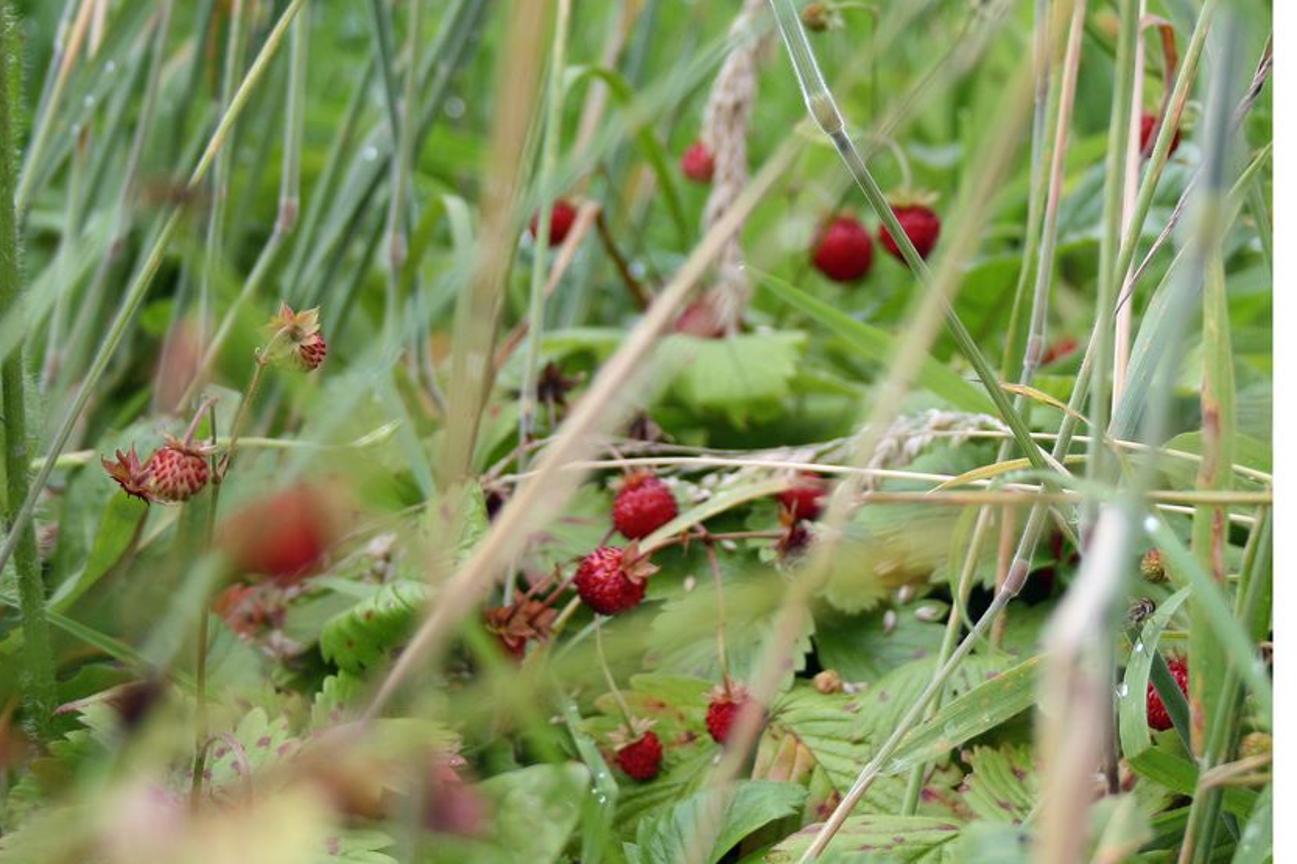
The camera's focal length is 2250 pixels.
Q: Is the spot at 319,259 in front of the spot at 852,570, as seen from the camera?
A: Nope.
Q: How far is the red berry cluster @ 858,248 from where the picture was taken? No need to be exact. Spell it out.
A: Forty-two centimetres.
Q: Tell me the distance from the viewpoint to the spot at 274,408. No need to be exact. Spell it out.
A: Thirty-nine centimetres.
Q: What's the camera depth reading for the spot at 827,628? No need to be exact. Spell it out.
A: Thirty-three centimetres.
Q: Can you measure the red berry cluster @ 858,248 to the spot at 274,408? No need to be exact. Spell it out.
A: Eleven centimetres.
